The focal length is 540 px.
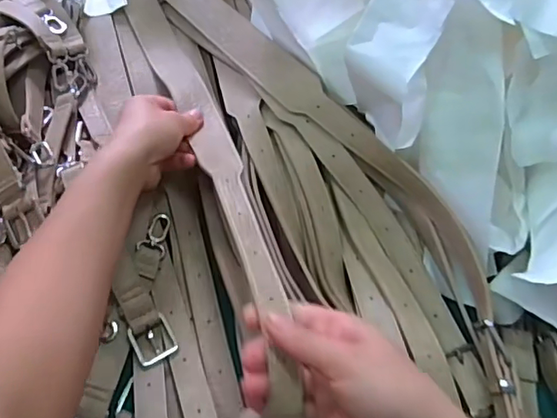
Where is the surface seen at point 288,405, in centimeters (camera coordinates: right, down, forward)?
(0.3, 11.5, 33.9)

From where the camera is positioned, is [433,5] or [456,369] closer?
[433,5]

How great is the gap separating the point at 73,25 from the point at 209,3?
0.151 meters

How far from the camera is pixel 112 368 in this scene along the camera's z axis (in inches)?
16.72

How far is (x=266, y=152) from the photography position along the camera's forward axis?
49.6 centimetres

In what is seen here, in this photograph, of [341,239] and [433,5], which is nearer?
[433,5]

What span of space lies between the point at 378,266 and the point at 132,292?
20.2 cm

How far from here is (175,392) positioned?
419 mm

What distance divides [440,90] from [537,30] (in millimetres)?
78

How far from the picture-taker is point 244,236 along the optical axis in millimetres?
398

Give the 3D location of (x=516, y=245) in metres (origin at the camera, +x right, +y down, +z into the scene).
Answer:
(0.175, 0.025, 0.442)

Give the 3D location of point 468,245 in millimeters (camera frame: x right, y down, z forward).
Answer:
(147, 26, 460)

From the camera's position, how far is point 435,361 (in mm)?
429

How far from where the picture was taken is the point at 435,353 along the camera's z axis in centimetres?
43.1

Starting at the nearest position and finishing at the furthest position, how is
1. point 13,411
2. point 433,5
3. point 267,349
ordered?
point 13,411 → point 267,349 → point 433,5

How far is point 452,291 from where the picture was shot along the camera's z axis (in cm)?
48.9

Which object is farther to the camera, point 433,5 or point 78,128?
point 78,128

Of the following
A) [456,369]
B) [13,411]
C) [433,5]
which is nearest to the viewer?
[13,411]

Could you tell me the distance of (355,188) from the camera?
0.500 metres

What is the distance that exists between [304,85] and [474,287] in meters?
0.219

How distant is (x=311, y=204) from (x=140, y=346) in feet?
0.609

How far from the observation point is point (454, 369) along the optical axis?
45.9 centimetres

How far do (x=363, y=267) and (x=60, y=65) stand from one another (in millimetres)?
352
